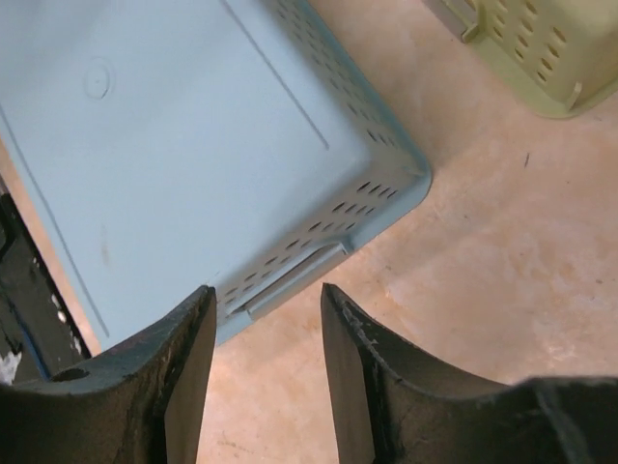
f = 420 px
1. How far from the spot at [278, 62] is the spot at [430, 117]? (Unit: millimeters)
About 97 mm
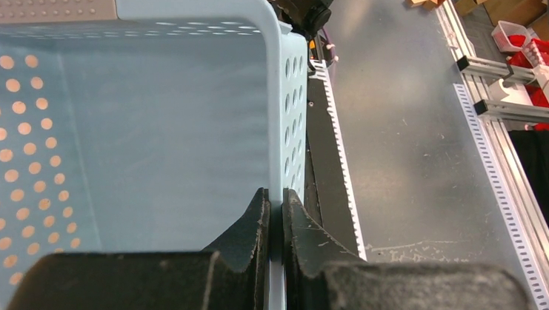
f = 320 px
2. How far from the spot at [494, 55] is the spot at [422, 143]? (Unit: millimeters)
About 2556 mm
